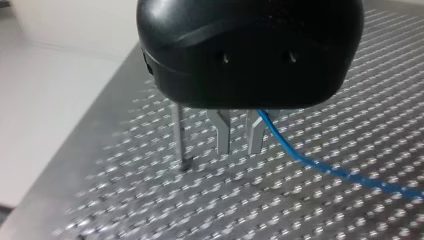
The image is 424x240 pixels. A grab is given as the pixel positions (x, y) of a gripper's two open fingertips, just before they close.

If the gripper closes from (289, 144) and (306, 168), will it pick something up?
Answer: No

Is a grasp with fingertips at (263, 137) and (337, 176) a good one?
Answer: Yes

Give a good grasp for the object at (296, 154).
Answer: [[287, 164], [306, 148]]

